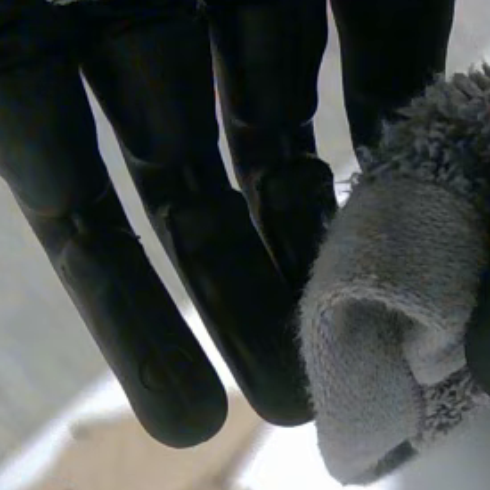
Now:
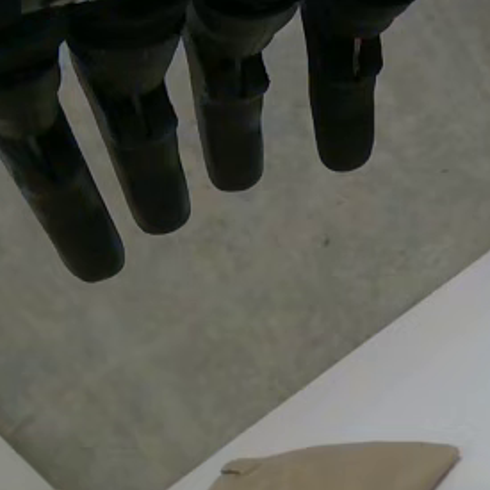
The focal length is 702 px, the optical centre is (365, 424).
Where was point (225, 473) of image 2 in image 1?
[76, 437]
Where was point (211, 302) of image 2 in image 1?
[40, 265]
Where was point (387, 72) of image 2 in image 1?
hidden
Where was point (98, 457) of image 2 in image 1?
out of view
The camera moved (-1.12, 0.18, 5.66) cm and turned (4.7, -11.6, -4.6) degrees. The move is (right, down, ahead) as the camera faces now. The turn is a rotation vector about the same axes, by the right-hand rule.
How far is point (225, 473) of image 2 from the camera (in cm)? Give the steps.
In image 1: (76, 437)
Lens distortion: small
With the camera's turn undone = (76, 437) rotated by (-4.7, 11.6, 4.6) degrees = (228, 476)
Shift in x = 228 - 225 = 3 px, too small to triangulate
Depth ~ 56.4 cm
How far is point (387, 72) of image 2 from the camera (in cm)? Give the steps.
In image 1: hidden, so can't triangulate
Depth ~ 62.4 cm
